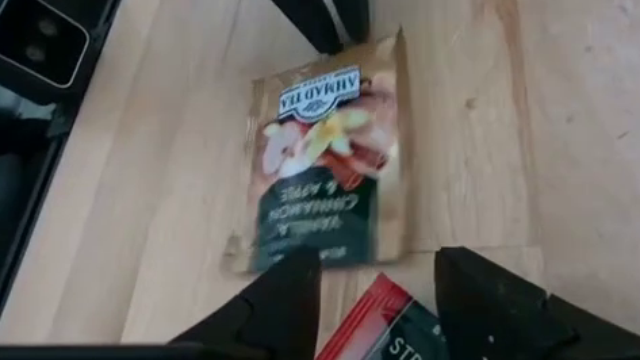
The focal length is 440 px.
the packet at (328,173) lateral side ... Left
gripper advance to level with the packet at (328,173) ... 2.9 centimeters
